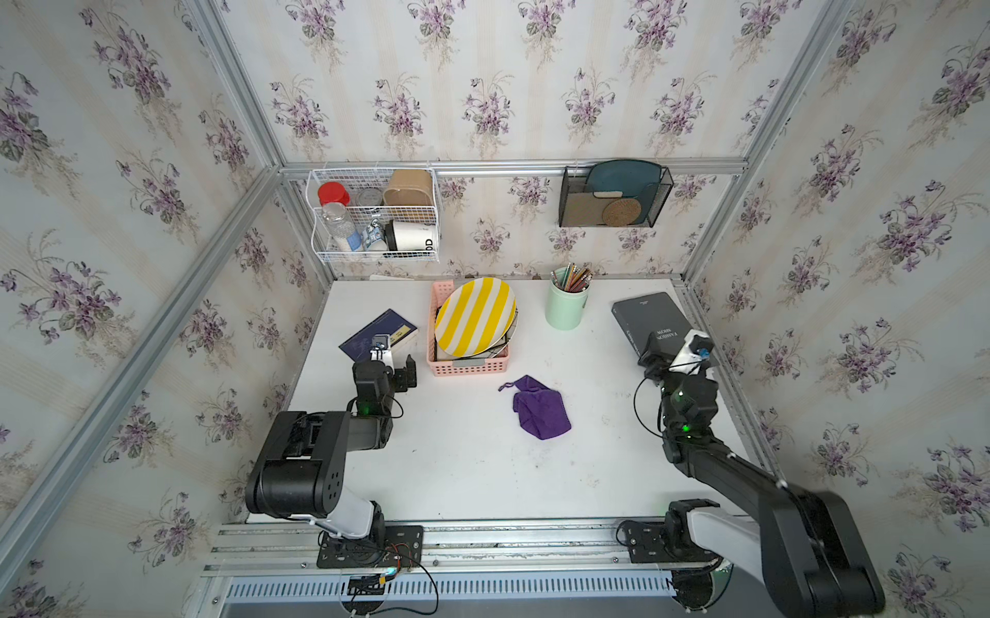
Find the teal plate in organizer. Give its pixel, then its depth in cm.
(609, 178), 93.9 cm
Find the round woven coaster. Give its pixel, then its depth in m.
(617, 212), 0.991 m
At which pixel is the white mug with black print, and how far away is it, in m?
(399, 235), 0.939 m
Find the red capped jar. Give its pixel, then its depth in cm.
(328, 192), 93.3 cm
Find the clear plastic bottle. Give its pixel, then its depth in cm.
(337, 223), 87.6 cm
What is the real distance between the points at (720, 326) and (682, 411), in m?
0.58
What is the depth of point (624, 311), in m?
1.11
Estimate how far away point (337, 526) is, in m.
0.55
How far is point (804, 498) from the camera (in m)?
0.46
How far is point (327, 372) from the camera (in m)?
1.01
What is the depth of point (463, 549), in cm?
75.7
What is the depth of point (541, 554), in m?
0.74
